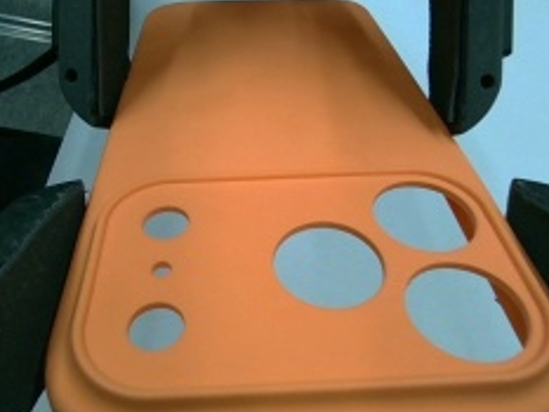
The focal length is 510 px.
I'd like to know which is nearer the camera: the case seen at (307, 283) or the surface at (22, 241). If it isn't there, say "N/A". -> surface at (22, 241)
